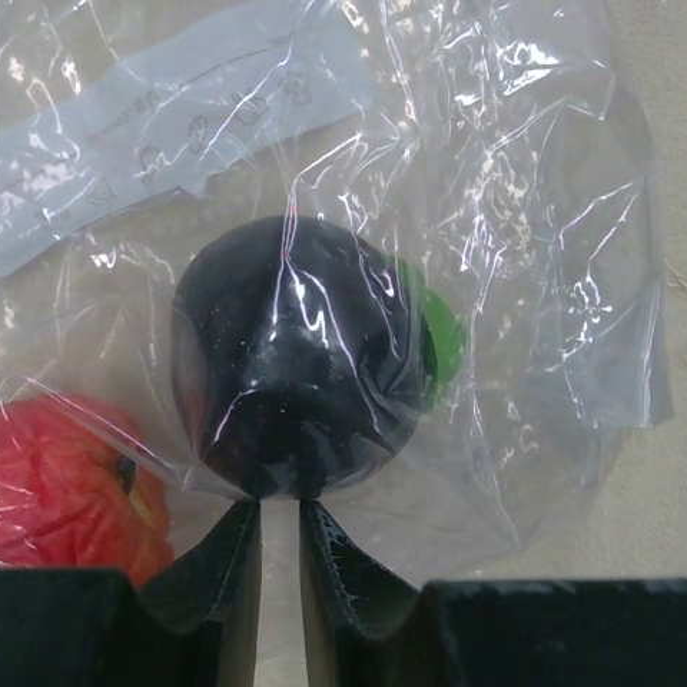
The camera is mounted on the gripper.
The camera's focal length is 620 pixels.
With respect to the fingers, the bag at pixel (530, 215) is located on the right.
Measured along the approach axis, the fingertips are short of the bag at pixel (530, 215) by 0.079m.
